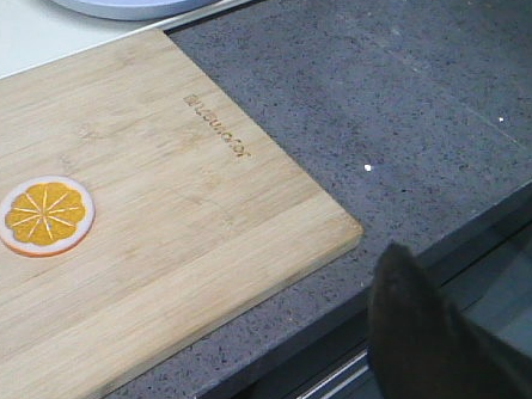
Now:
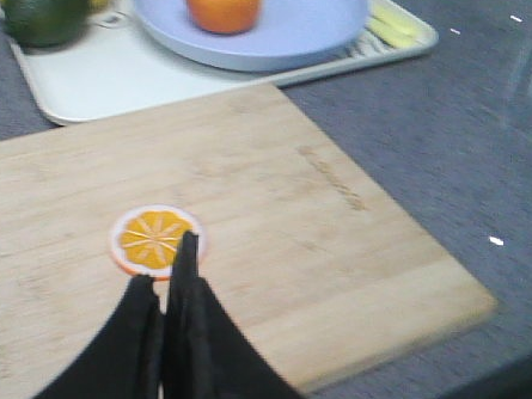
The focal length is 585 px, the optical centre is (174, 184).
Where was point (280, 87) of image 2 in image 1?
[168, 32]
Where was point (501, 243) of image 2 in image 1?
[372, 168]
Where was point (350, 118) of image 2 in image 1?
[237, 58]
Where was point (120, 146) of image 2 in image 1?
[3, 115]
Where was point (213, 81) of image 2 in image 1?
[99, 33]
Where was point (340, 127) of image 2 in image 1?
[226, 68]
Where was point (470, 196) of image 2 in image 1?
[347, 127]
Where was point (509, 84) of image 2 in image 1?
[389, 5]
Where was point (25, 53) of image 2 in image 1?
out of view
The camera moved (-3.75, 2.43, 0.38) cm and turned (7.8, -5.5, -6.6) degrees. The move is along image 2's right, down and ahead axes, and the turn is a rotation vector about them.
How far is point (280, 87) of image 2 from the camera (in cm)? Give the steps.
In image 1: (168, 32)
Lens distortion: small
Corrected for the turn = (168, 32) rotated by (-7.8, 5.5, 6.6) degrees = (236, 117)
Shift in x = 236 - 280 = -44 px
Pixels from centre = 236 - 174 = 62 px
Depth = (focal length · move right - pixels from centre · move ahead) / shift = (585 · (-3.75) - 62 · 0.38) / (-44) = (-2193.75 - 23.56) / (-44) = -2217.31 / (-44) = 50.4 cm
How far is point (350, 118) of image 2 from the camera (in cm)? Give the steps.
In image 1: (237, 58)
Lens distortion: small
Corrected for the turn = (237, 58) rotated by (-7.8, 5.5, 6.6) degrees = (302, 149)
Shift in x = 302 - 350 = -48 px
Pixels from centre = 302 - 174 = 128 px
Depth = (focal length · move right - pixels from centre · move ahead) / shift = (585 · (-3.75) - 128 · 0.38) / (-48) = (-2193.75 - 48.64) / (-48) = -2242.39 / (-48) = 46.7 cm
